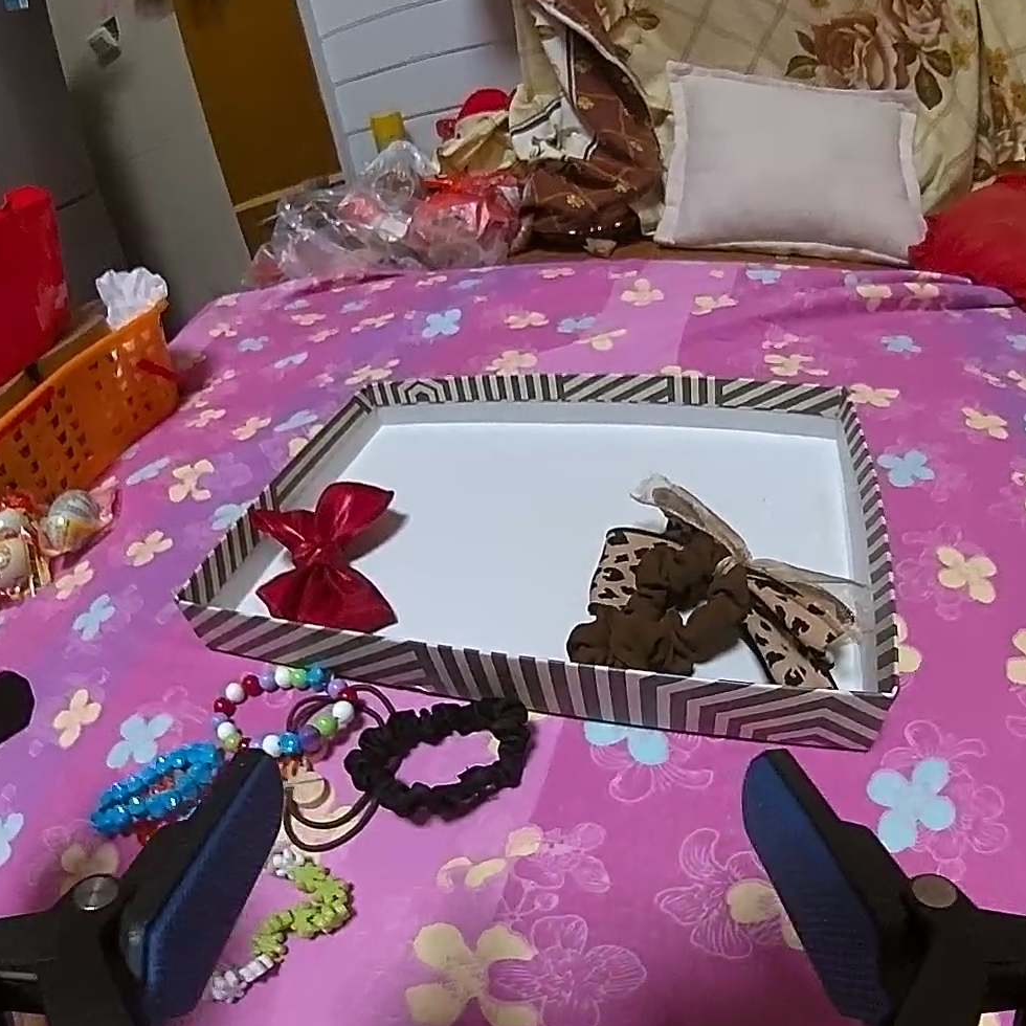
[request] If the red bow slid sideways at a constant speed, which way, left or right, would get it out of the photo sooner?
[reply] left
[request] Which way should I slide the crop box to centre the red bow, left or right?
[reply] left
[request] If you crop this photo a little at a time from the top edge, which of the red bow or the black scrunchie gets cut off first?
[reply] the red bow
